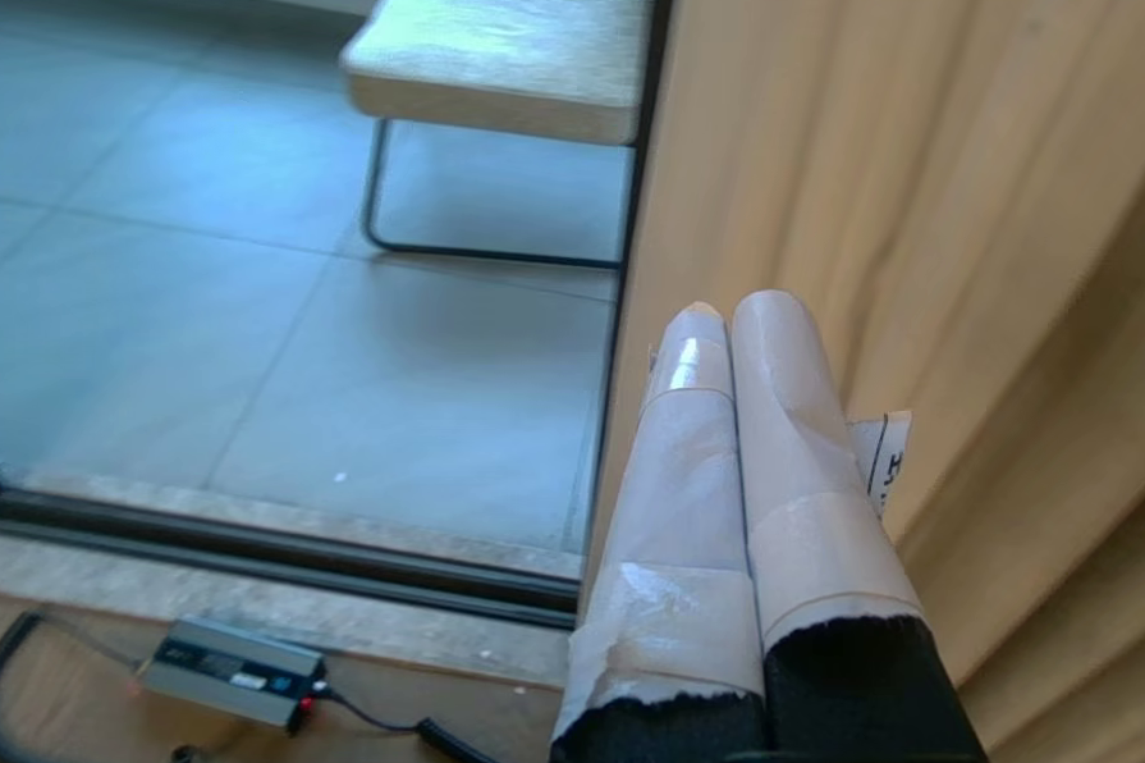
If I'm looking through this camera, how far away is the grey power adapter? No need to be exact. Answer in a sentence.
Looking through the camera, the grey power adapter is about 1124 millimeters away.
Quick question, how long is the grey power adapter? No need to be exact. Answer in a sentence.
Lengthwise, the grey power adapter comes in at around 235 millimeters.
